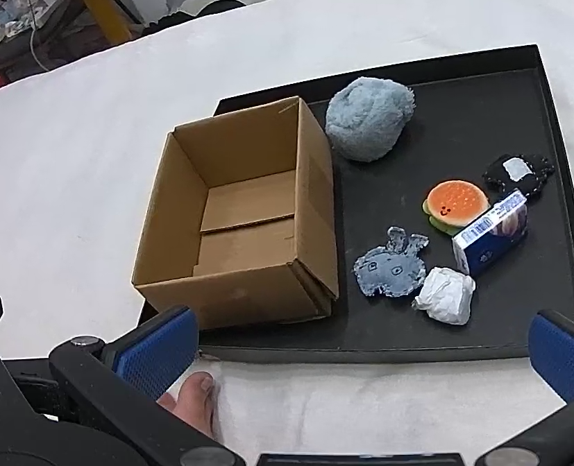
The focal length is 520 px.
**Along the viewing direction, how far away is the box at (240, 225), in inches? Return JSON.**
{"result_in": 20.3}

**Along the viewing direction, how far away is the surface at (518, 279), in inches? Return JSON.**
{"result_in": 15.4}

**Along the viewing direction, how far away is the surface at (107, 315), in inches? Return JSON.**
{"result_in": 21.6}

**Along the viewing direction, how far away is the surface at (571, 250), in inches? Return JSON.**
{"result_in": 15.2}

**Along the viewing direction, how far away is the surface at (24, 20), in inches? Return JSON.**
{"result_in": 58.8}

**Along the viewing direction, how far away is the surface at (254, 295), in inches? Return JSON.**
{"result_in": 15.7}

